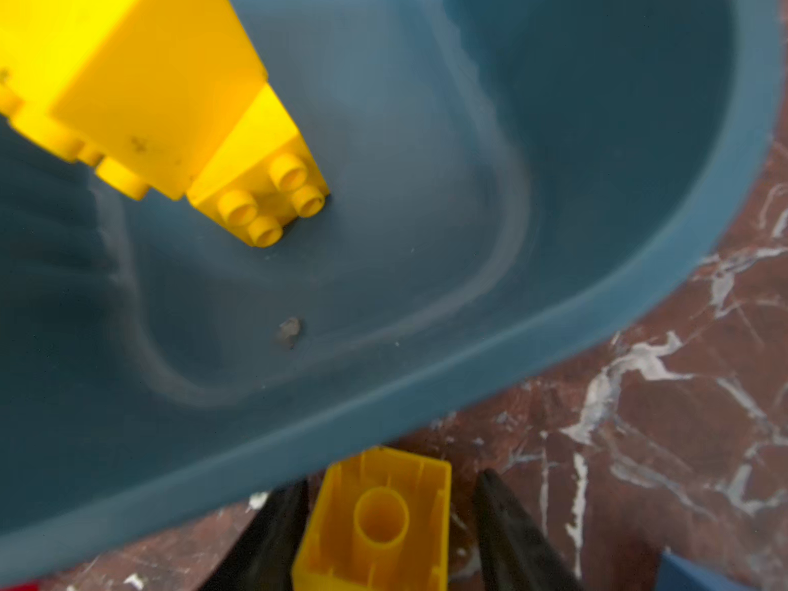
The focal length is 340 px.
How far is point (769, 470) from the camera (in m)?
0.092
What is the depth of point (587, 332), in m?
0.041
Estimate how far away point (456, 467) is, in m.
0.100
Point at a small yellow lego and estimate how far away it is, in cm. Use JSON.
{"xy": [387, 526], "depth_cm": 8.7}
